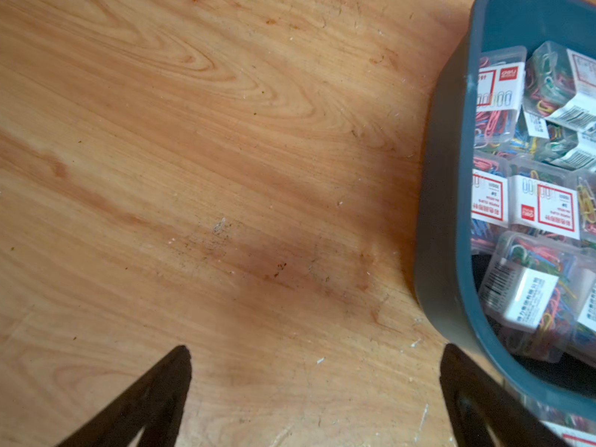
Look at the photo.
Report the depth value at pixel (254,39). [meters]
0.212
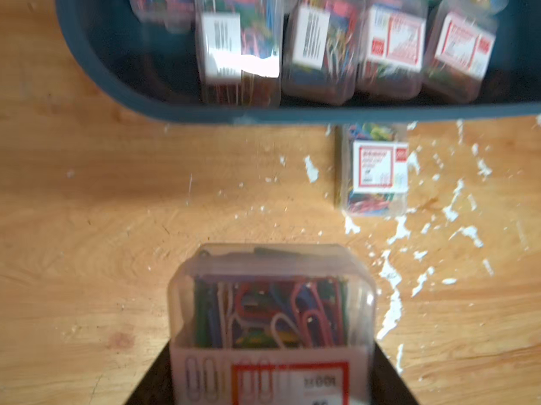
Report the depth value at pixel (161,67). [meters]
0.192
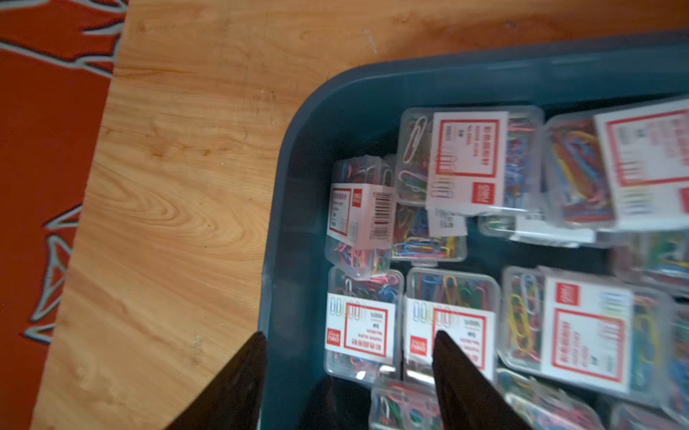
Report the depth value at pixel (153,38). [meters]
0.274
